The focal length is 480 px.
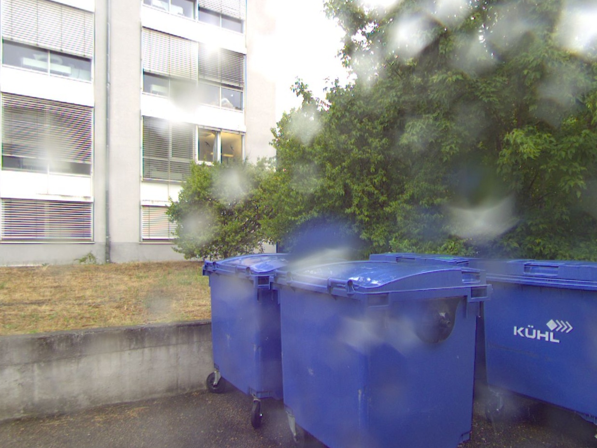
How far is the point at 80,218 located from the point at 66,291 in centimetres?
920

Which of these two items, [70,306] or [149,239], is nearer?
[70,306]

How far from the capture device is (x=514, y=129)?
22.1ft

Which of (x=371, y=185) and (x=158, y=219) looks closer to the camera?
(x=371, y=185)

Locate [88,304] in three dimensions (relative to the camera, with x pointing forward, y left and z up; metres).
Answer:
(5.82, 2.63, -0.96)

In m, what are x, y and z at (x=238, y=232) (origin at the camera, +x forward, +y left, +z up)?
(13.43, 1.72, -0.23)

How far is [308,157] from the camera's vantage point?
946 centimetres

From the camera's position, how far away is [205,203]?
44.3ft

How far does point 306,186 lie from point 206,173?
5.84 m

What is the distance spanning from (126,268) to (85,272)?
1.35 metres

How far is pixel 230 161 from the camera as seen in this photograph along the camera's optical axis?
46.9 ft

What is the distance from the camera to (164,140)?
684 inches

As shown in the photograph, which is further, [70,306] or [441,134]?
[441,134]

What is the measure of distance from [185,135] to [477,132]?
12.8 metres

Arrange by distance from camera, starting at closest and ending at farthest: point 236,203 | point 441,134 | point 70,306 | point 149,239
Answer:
point 70,306 < point 441,134 < point 236,203 < point 149,239

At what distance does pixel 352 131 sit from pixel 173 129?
35.7ft

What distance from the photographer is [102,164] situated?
1609 centimetres

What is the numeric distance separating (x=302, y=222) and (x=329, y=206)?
680mm

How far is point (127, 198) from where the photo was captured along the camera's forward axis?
1662 cm

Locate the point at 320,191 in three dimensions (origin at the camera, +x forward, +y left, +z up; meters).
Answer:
(8.70, -0.40, 0.57)

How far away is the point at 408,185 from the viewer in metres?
8.19

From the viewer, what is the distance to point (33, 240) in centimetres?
1470

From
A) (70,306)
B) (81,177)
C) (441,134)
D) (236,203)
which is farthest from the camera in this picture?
(81,177)
